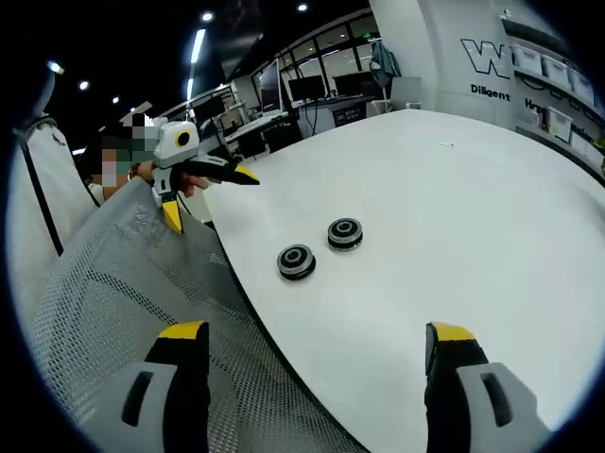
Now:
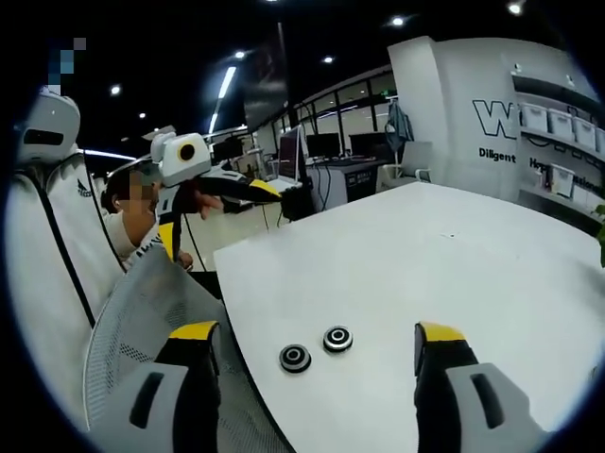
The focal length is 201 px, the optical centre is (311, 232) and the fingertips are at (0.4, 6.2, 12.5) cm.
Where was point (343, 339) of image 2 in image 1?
[351, 231]
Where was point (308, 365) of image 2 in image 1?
[311, 268]
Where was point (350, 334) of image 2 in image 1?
[358, 226]
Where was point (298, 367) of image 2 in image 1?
[299, 270]
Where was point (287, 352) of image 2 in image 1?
[286, 254]
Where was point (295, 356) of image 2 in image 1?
[295, 257]
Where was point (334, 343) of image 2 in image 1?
[340, 237]
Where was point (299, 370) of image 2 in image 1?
[301, 275]
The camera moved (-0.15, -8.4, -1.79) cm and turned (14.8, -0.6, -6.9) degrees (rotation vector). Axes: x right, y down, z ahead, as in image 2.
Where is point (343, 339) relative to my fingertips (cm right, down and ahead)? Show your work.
Same point in image 1: (351, 231)
Lens distortion: too large to triangulate
Depth ≈ 25.4 cm
Right of the camera ≈ 4.6 cm
Down from the camera ≈ 15.1 cm
Offset = (right, down, depth) - fingertips = (4.6, 15.1, 25.4) - (0.4, 6.2, 12.5) = (4.2, 8.9, 12.9) cm
Would the fingertips close on that exact spot? no
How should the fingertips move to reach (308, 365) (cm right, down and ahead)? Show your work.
Same point in image 1: (311, 268)
Lens distortion: too large to triangulate
Depth ≈ 23.3 cm
Right of the camera ≈ -0.3 cm
Down from the camera ≈ 18.3 cm
Offset = (right, down, depth) - fingertips = (-0.3, 18.3, 23.3) - (0.4, 6.2, 12.5) = (-0.7, 12.1, 10.8) cm
Would the fingertips close on that exact spot? no
